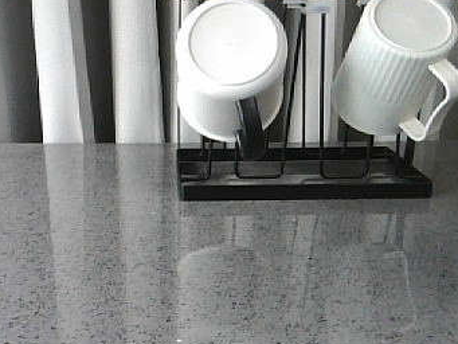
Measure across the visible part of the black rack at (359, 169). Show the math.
Real size ~ 17.3 cm
Edge pixels: (302, 0), (304, 198)
Size in pixels = sqrt((304 - 302)**2 + (198 - 0)**2) = 198 px
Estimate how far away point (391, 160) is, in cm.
66.4
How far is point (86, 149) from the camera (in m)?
0.72
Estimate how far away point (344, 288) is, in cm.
41.9
